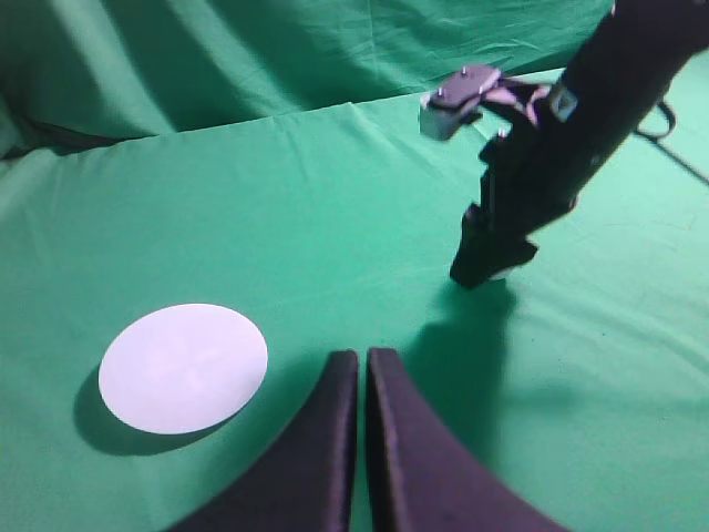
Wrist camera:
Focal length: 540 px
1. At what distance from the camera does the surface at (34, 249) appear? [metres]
The depth is 0.538 m.
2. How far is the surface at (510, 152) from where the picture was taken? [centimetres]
The camera is 34.2 cm from the surface at (510, 152).
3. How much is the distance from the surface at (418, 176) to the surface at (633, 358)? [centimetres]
That's roughly 29.3 cm.
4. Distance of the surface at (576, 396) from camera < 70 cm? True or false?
true
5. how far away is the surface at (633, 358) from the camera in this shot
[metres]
About 0.396 m from the camera.
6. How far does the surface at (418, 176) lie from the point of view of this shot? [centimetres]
It's roughly 60.5 cm from the lens.
